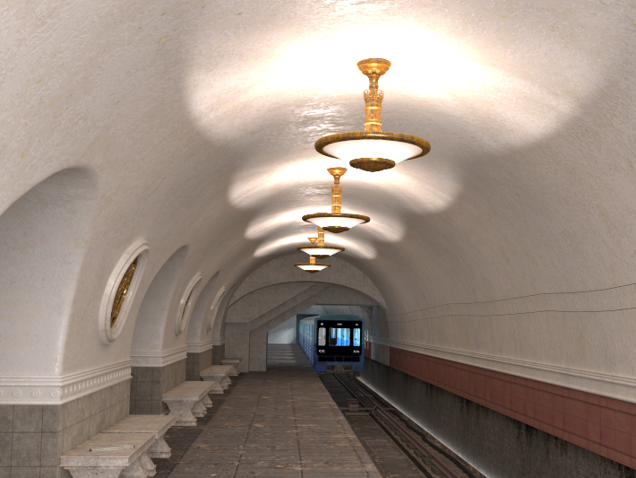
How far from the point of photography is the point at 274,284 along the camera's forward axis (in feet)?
86.6

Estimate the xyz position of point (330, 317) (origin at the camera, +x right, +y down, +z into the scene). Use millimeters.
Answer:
(515, 3325, 33425)

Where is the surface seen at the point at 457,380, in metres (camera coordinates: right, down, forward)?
(2.88, 2.93, 16.21)

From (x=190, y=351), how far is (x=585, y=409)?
1172 cm

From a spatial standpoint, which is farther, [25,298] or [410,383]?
[410,383]

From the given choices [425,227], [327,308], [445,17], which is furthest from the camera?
[327,308]

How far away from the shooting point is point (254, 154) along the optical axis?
9.67 meters

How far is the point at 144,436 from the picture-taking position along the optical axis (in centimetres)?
853

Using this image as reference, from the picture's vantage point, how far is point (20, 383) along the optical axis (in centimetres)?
721

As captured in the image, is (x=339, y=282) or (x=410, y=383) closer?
(x=410, y=383)

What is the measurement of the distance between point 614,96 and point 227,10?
2920mm

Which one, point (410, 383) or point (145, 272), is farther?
point (410, 383)

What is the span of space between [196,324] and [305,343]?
25663 mm

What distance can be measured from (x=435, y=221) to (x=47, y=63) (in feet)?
31.0

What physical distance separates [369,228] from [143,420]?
8.55m

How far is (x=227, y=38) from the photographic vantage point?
568 centimetres

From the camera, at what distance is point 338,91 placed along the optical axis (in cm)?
783

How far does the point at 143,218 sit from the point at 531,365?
236 inches

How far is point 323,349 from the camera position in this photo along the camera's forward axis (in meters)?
33.2

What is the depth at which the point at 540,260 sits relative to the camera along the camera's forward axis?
9.96 meters

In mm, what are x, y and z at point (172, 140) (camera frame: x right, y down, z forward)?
(-1283, -869, 7166)

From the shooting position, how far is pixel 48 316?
7.27 meters

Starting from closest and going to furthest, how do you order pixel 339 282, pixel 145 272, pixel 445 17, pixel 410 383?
1. pixel 445 17
2. pixel 145 272
3. pixel 410 383
4. pixel 339 282
